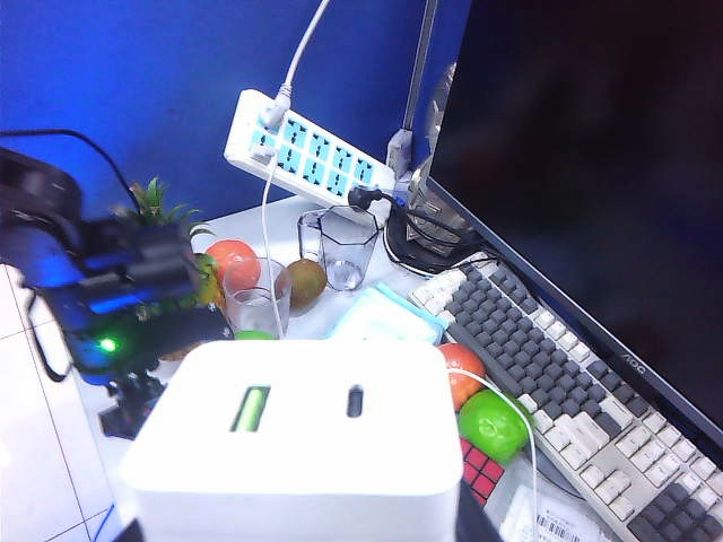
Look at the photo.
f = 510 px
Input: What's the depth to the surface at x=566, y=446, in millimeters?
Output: Approx. 574 mm.
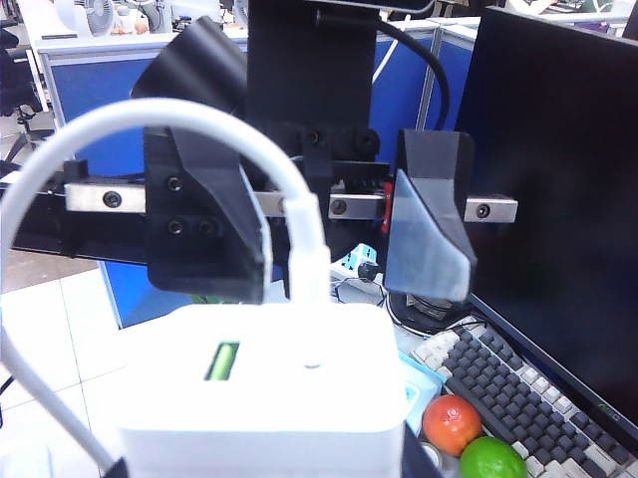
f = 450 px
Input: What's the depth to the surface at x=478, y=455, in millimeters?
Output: Approx. 573 mm.
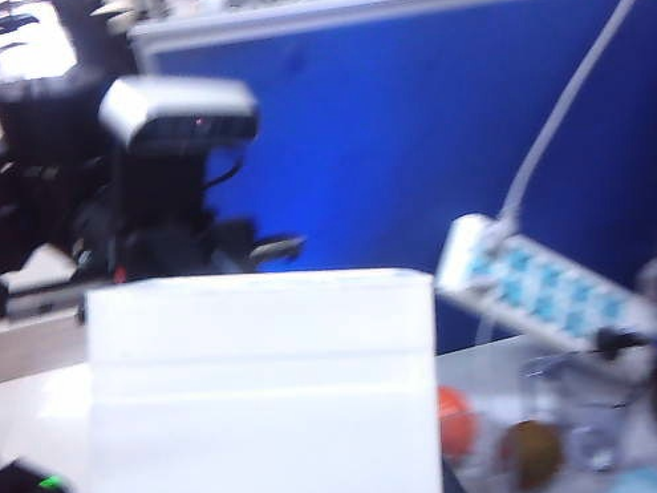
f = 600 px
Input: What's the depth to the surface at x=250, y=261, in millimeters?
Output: Approx. 306 mm.
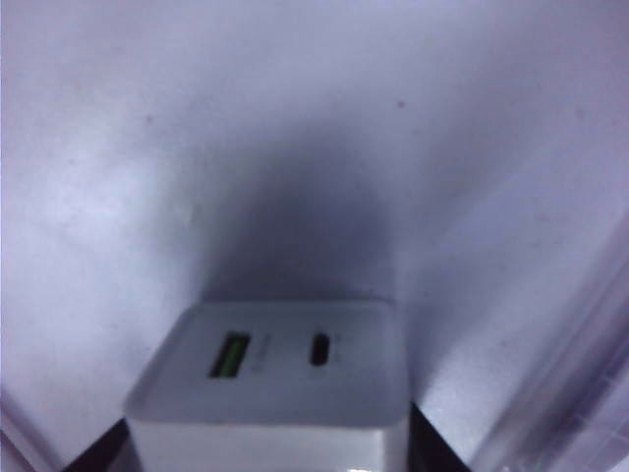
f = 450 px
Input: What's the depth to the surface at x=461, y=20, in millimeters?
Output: Approx. 71 mm.
